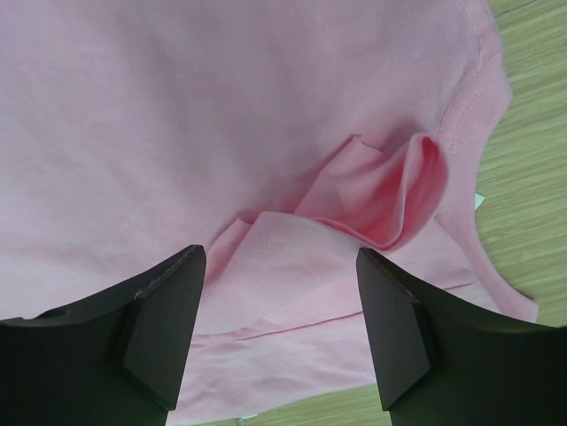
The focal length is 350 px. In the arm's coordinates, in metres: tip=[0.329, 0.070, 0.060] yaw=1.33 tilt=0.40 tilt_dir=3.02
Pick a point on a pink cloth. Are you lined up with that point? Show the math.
Pink cloth: at (280, 135)
Where the gripper would land: (281, 223)
Gap right in the image ≈ -0.003 m
Gap up in the image ≈ 0.040 m
Image right, in the arm's axes = (cos(yaw), sin(yaw)) = (cos(1.33), sin(1.33)) = (0.238, 0.971)
Image up, in the arm's axes = (-sin(yaw), cos(yaw)) = (-0.971, 0.238)
Move = gap right * image right + gap up * image up = -0.003 * (0.238, 0.971) + 0.040 * (-0.971, 0.238) = (-0.040, 0.007) m
Goal = tip + move = (0.329, 0.070) + (-0.040, 0.007) = (0.289, 0.077) m
Length of the move = sqrt((-0.040)^2 + 0.007^2) = 0.041 m
Lined up (within 0.02 m)? 0.041 >= 0.02, so no
